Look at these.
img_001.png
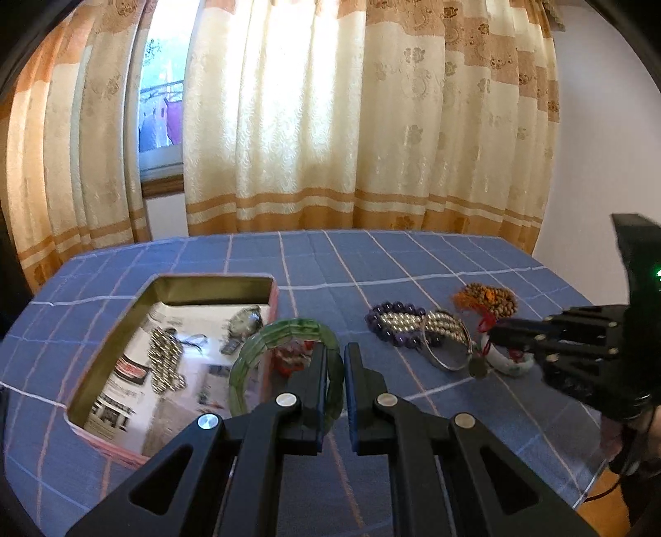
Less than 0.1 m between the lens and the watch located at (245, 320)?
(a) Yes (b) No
b
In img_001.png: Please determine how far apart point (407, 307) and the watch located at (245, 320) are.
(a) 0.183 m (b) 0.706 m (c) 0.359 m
a
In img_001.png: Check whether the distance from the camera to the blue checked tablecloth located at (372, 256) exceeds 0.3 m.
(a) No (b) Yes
b
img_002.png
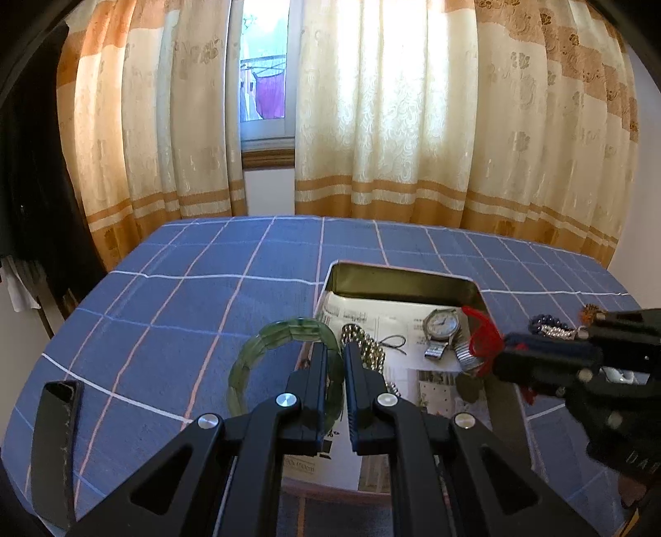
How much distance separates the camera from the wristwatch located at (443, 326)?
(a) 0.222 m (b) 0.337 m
a
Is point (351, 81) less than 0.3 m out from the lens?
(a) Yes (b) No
b
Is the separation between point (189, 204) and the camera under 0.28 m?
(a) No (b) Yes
a
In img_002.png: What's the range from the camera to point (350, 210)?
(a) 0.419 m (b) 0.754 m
b
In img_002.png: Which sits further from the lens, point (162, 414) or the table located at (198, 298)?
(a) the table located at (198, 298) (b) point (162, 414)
a
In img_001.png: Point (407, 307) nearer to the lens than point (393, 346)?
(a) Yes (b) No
b
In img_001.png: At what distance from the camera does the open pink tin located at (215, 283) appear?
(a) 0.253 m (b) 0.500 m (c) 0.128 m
a
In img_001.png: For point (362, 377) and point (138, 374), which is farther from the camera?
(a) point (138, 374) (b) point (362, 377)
a
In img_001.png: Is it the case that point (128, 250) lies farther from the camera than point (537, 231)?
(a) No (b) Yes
a
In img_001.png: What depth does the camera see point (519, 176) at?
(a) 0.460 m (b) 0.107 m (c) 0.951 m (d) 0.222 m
c
